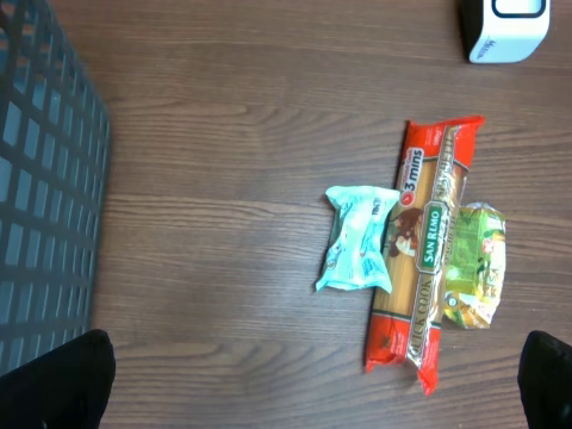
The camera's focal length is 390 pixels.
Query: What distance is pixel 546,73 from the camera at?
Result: Approximately 51.5 cm.
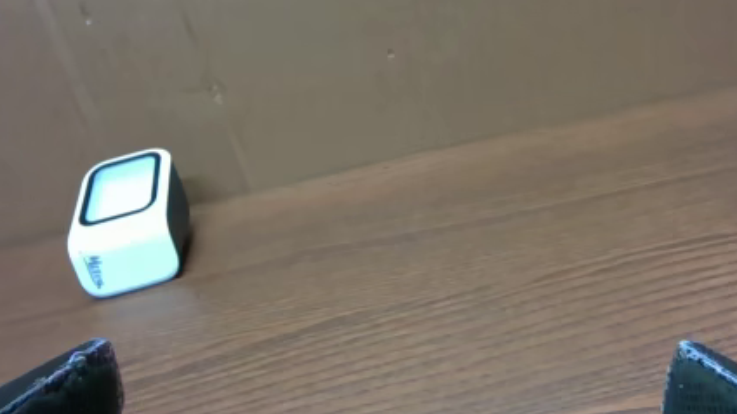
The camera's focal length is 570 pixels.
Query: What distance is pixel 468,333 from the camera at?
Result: Approximately 37.7 cm.
